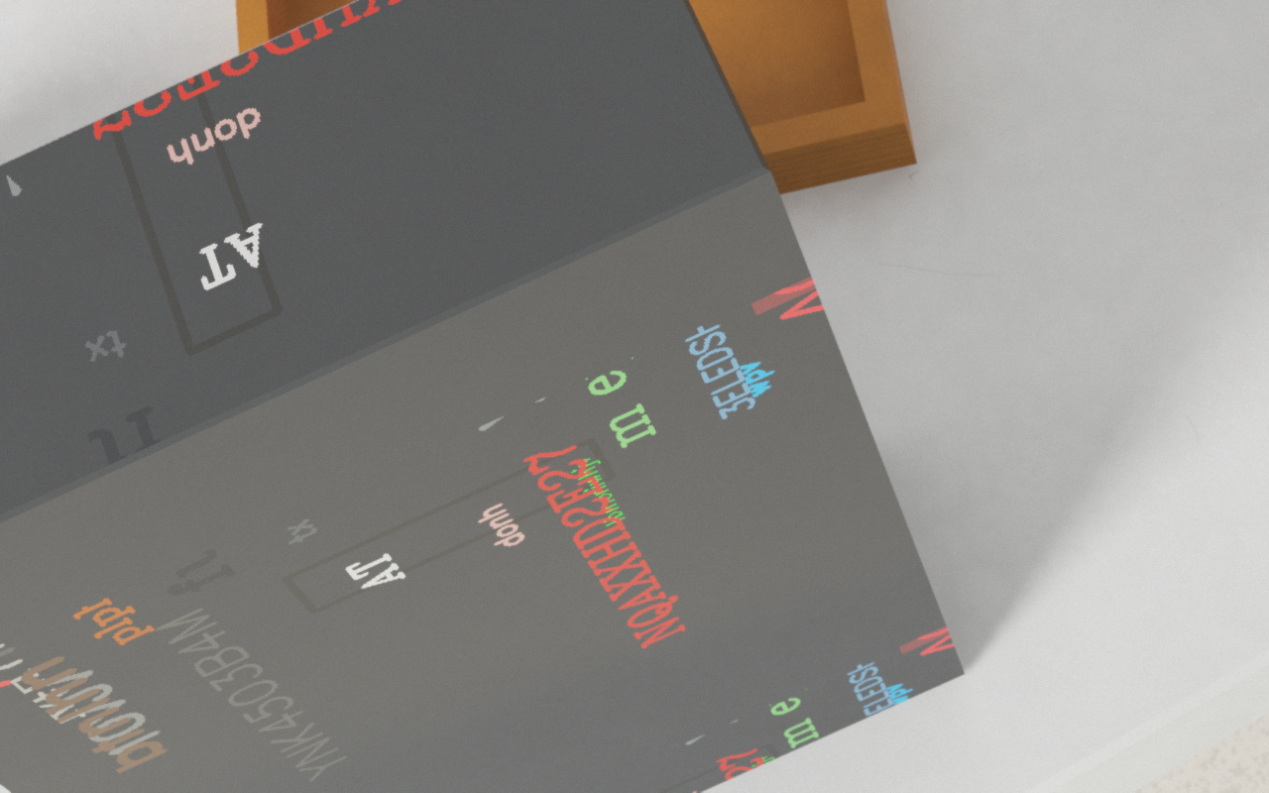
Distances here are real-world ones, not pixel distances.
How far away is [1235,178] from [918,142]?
7.1 cm

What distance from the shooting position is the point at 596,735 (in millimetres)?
562

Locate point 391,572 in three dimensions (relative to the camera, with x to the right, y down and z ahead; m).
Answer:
(-0.040, 0.029, 0.481)

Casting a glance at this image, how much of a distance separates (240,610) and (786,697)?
0.467ft

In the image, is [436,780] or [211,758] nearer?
[211,758]

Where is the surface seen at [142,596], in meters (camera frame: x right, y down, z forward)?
(-0.076, 0.031, 0.459)

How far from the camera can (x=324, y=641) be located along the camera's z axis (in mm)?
493

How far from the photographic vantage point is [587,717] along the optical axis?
55.4cm

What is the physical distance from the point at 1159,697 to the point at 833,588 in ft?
0.28

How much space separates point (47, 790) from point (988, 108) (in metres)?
0.27

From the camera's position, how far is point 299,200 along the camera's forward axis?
43.9 centimetres

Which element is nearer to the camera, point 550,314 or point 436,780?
point 550,314

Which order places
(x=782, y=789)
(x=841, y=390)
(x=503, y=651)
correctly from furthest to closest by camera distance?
(x=782, y=789) > (x=503, y=651) > (x=841, y=390)

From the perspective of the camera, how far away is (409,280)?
429 mm

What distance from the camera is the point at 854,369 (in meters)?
0.64

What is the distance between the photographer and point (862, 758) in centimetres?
59.9

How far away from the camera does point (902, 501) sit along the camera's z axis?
62.2 cm

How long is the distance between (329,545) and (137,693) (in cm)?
4.5

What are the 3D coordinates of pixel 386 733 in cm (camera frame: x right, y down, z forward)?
(-4.4, 6.0, 52.9)

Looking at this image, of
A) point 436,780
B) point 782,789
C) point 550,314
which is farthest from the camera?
point 782,789

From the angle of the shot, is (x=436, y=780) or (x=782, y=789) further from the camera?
(x=782, y=789)

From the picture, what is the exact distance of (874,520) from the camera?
20.79 inches

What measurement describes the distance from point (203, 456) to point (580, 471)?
6.9 cm
